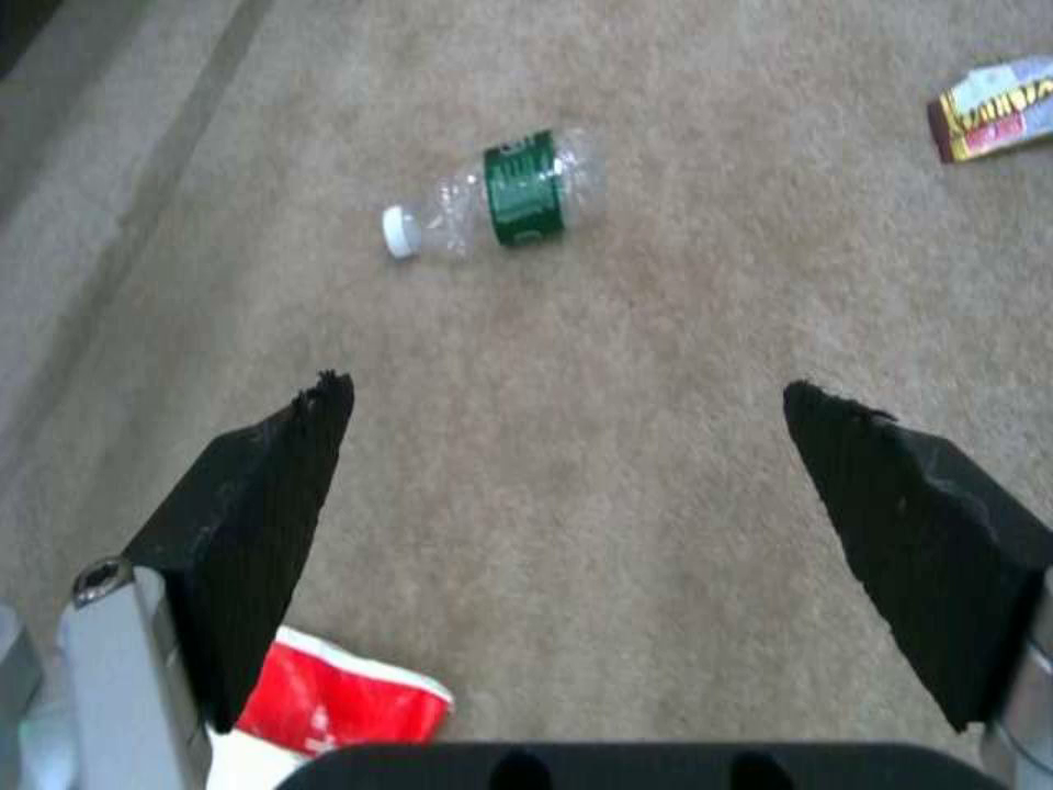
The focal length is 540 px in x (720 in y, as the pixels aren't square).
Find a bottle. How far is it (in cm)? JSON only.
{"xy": [532, 188], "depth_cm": 40.2}
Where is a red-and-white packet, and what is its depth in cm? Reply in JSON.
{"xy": [319, 698], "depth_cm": 30.0}
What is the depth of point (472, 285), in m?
0.441
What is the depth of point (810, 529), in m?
0.328
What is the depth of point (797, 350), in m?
0.378
